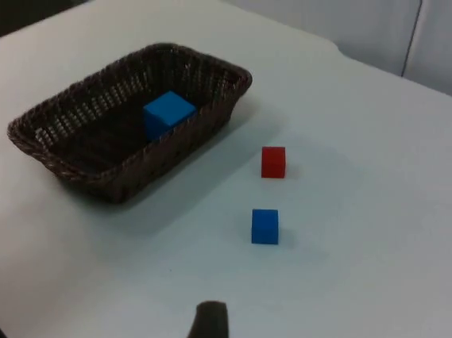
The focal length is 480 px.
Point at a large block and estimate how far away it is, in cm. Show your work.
Pixel: (168, 113)
Opposite edges: (144, 127), (184, 99)
Apparent size = sqrt((184 - 144)^2 + (127 - 99)^2) = 49 px
Actual size ≈ 6.3 cm
Depth = focal length * actual size / apparent size = 480 * 6.3 / 49 = 61.7 cm
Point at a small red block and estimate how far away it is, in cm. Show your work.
Pixel: (273, 163)
Opposite edges: (274, 146), (274, 178)
Apparent size = 178 - 146 = 32 px
Actual size ≈ 3.9 cm
Depth = focal length * actual size / apparent size = 480 * 3.9 / 32 = 58.5 cm
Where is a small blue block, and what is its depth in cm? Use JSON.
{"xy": [265, 226], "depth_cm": 51.3}
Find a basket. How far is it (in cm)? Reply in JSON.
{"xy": [141, 159], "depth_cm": 53.7}
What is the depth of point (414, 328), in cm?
44.9
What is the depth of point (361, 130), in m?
0.667
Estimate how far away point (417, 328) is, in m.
0.449
